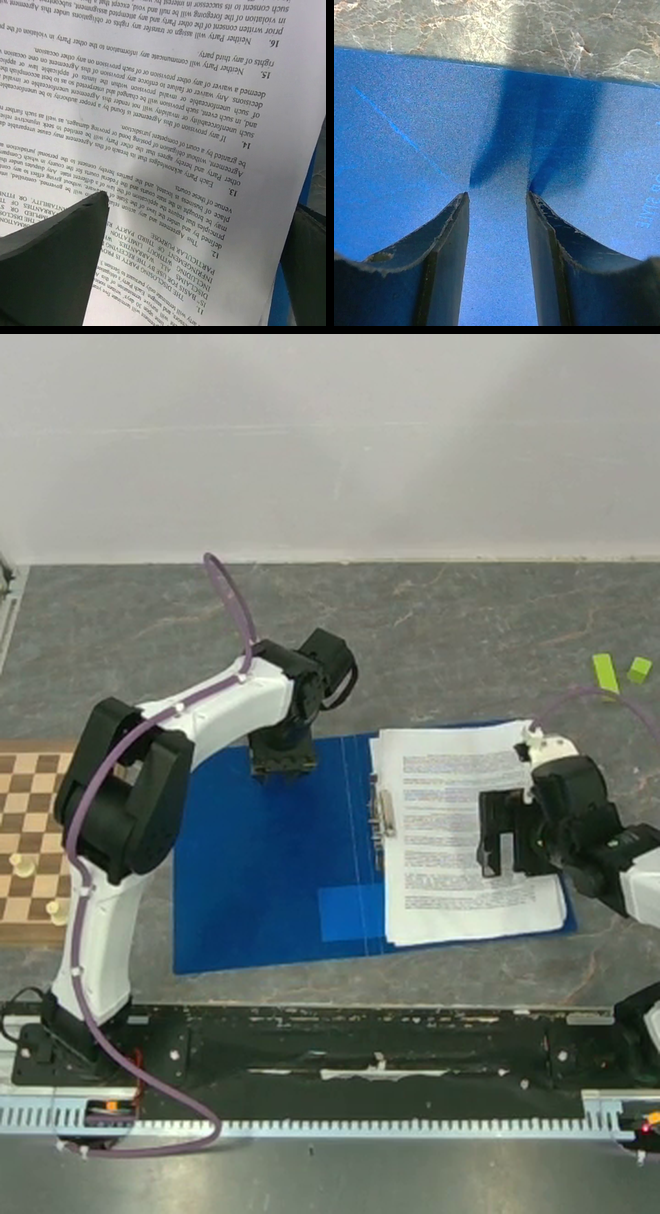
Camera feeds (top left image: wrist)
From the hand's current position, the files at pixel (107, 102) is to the left.
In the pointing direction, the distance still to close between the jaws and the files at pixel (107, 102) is 0.043 metres.
